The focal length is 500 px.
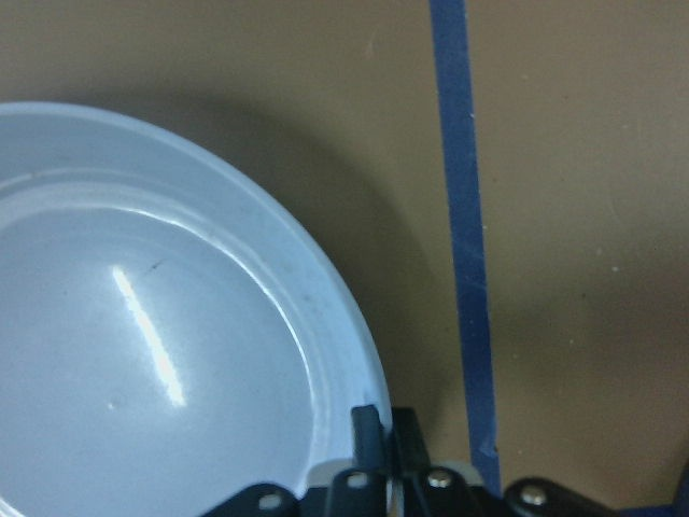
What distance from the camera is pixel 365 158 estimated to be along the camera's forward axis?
15.3 centimetres

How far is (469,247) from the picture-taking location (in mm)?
158

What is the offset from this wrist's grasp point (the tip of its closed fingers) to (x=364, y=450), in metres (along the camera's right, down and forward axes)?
(-0.007, -0.008, -0.031)

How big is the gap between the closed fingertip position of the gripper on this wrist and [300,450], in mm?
35

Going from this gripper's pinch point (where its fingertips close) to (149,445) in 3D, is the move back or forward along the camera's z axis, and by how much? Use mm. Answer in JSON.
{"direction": "forward", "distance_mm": 22}

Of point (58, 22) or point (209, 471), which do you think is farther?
point (209, 471)

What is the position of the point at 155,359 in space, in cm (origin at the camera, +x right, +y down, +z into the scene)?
(-6.6, 3.5, 17.4)

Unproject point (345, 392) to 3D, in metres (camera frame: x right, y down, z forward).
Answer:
(-0.001, 0.044, 0.164)

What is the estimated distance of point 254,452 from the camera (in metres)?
0.181

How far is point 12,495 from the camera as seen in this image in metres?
0.187

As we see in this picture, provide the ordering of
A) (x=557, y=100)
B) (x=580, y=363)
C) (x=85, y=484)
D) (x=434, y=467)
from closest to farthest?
1. (x=434, y=467)
2. (x=557, y=100)
3. (x=580, y=363)
4. (x=85, y=484)

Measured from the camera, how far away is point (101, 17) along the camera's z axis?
14.6cm

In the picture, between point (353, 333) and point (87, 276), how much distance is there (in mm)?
91

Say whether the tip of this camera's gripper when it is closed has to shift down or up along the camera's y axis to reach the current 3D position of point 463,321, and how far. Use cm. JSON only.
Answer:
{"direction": "up", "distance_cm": 3.7}

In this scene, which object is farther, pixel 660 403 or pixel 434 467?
pixel 660 403

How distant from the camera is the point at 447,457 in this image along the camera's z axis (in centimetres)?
17.8

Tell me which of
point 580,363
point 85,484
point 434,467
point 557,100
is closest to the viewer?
point 434,467

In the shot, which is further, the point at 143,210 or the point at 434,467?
the point at 143,210

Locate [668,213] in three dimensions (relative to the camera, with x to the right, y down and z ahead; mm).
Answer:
(98, -14, 152)

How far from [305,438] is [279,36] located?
0.434ft

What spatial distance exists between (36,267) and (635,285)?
0.195 meters

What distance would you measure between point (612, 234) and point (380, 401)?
88mm

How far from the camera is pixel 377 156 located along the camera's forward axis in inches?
6.00

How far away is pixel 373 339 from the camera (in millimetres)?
167

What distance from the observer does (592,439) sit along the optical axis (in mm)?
173

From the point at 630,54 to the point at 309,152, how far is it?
9.6 cm

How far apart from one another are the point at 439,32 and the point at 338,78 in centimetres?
3.1
